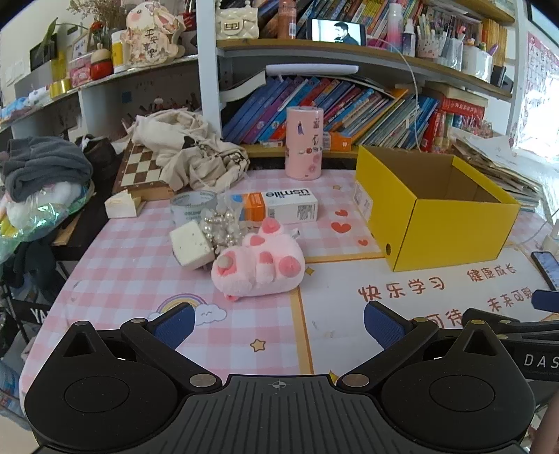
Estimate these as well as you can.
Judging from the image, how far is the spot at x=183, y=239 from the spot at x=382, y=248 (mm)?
286
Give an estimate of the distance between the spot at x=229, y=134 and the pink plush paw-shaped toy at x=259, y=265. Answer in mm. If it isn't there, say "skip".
515
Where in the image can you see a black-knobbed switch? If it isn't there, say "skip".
skip
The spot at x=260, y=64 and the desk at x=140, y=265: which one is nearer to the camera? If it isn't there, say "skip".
desk at x=140, y=265
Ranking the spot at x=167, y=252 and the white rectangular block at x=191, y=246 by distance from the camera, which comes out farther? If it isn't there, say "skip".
spot at x=167, y=252
